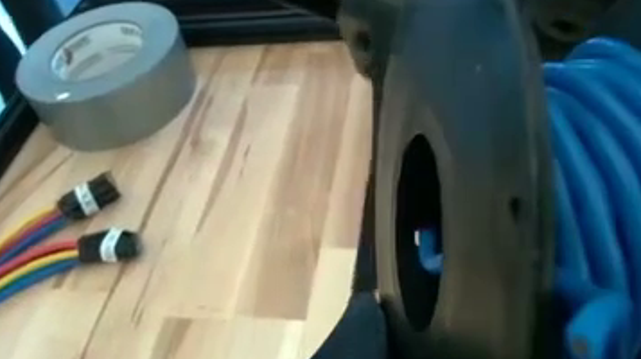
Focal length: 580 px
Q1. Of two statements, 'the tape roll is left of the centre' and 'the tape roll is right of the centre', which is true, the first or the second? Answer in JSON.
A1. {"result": "the first"}

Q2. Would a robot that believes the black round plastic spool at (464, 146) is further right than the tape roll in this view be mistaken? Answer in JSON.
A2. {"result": "no"}

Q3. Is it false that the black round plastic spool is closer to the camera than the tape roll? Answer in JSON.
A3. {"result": "no"}

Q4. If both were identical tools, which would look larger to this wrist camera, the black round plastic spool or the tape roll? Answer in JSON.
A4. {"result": "the black round plastic spool"}

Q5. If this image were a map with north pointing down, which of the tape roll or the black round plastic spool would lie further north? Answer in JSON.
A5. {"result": "the black round plastic spool"}

